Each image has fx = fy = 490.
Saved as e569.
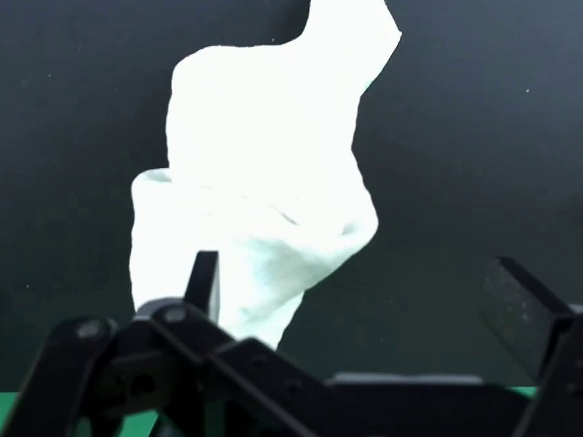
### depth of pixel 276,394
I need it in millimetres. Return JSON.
{"estimate_mm": 83}

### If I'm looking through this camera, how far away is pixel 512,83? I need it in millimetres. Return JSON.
{"estimate_mm": 369}

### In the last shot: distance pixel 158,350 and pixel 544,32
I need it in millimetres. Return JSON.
{"estimate_mm": 358}

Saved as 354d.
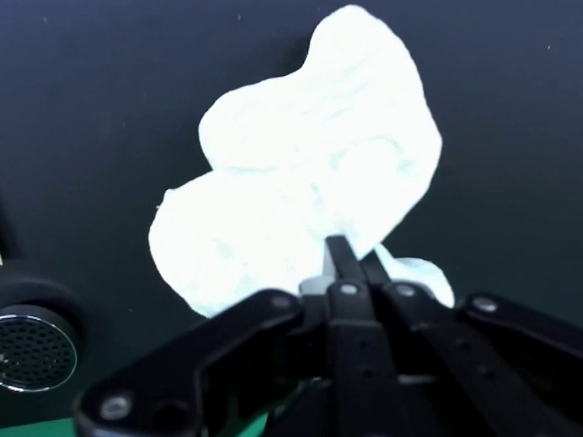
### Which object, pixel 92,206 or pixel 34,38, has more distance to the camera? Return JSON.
{"estimate": "pixel 92,206"}

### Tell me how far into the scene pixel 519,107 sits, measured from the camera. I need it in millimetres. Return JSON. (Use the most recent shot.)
{"estimate_mm": 421}

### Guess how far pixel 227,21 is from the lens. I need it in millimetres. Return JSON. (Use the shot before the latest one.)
{"estimate_mm": 318}

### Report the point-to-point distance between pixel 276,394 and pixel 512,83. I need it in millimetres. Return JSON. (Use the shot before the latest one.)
{"estimate_mm": 354}

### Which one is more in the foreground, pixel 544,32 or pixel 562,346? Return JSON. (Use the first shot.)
{"estimate": "pixel 562,346"}

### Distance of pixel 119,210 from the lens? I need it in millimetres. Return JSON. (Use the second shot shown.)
{"estimate_mm": 410}

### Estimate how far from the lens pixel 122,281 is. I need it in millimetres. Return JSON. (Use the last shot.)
{"estimate_mm": 443}

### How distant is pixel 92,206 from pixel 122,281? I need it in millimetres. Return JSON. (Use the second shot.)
{"estimate_mm": 79}

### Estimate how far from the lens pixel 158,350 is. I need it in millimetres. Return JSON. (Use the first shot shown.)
{"estimate_mm": 110}

